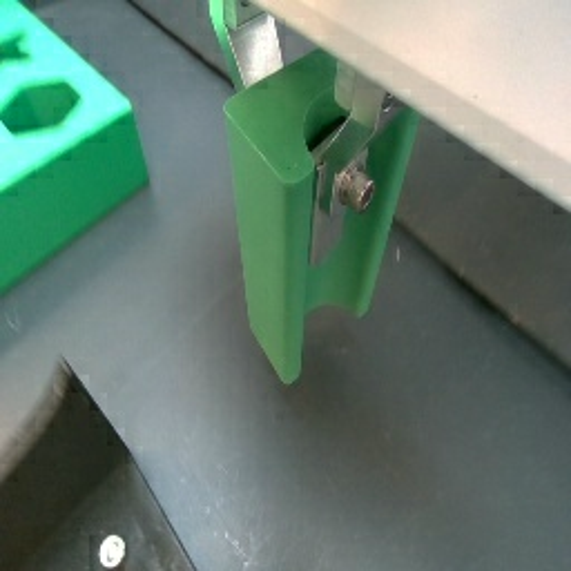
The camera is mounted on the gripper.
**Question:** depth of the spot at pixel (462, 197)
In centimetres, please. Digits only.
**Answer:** 23.2

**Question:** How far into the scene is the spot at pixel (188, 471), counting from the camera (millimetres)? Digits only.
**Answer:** 178

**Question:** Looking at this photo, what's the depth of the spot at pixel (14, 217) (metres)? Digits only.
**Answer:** 0.210

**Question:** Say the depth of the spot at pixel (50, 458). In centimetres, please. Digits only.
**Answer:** 13.2

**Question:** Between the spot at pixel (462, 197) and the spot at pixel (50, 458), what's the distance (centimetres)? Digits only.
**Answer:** 25.2

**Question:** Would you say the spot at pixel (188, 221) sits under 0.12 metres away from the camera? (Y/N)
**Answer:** N

